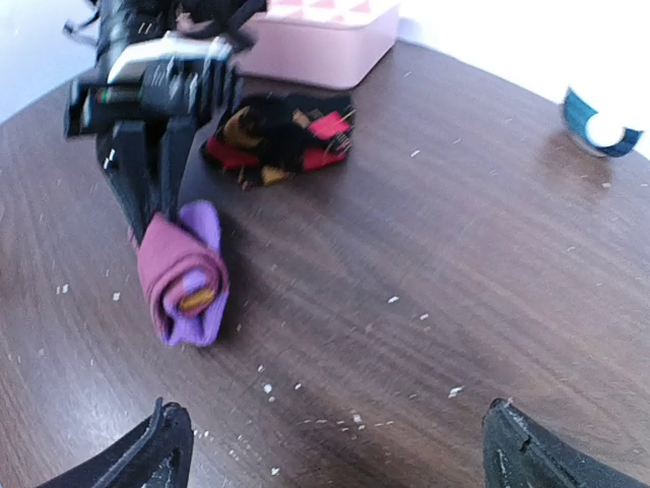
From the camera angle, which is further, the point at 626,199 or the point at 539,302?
the point at 626,199

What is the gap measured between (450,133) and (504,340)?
21.7cm

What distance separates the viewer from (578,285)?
21.2 centimetres

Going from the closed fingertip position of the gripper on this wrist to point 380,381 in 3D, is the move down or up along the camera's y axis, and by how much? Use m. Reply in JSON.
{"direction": "down", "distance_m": 0.021}

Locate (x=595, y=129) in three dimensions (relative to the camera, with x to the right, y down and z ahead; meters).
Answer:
(0.290, -0.122, 0.285)

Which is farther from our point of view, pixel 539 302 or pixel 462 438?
pixel 539 302

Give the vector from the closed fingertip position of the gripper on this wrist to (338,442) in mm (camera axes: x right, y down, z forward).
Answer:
(3, 46, 61)

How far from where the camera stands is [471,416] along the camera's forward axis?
6.29 inches

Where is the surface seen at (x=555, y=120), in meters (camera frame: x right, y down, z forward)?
(0.296, -0.160, 0.368)

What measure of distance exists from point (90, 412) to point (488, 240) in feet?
0.945

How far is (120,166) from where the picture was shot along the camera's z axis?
0.170m

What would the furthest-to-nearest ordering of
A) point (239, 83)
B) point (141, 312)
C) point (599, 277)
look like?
point (599, 277)
point (141, 312)
point (239, 83)

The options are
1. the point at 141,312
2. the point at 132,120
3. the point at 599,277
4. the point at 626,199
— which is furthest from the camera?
the point at 626,199

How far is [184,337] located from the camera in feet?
0.541

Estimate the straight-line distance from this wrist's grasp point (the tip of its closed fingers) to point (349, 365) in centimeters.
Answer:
8.9

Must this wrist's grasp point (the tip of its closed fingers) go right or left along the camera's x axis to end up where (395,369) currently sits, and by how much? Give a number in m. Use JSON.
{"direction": "right", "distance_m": 0.034}

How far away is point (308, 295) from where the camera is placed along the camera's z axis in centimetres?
20.7

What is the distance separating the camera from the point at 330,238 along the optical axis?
0.235m

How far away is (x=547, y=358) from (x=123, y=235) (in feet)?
1.016

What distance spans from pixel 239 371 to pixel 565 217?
0.940 ft

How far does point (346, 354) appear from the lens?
0.602 ft

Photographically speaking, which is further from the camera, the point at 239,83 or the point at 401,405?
the point at 401,405

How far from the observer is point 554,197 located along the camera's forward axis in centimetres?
27.1

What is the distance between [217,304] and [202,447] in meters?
0.077

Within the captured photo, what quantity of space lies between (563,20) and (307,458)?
567mm

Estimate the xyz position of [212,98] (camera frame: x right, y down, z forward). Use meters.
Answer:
(-0.048, -0.058, 0.126)

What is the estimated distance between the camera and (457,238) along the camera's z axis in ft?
0.778
